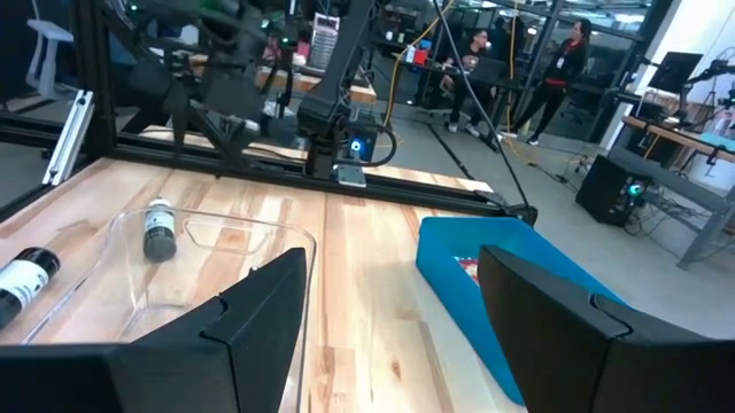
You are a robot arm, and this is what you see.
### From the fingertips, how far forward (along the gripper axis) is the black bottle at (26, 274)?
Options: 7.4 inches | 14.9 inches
7.4 inches

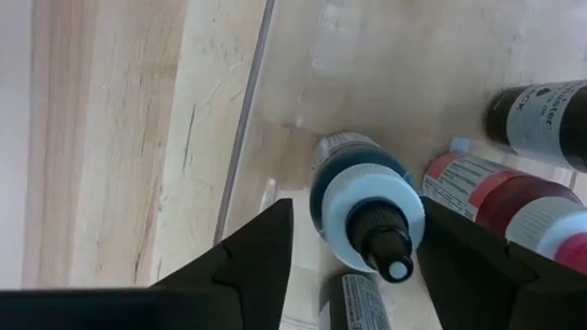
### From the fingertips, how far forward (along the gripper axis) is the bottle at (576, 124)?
0.8 inches

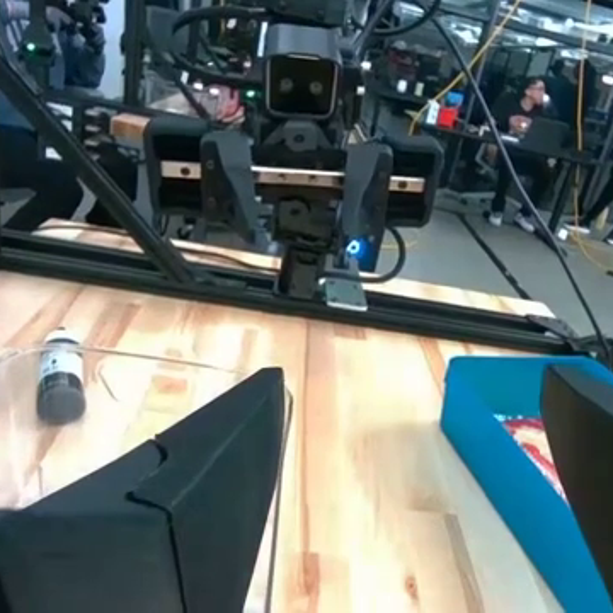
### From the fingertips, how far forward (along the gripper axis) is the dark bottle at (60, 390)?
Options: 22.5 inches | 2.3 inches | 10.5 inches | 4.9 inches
10.5 inches

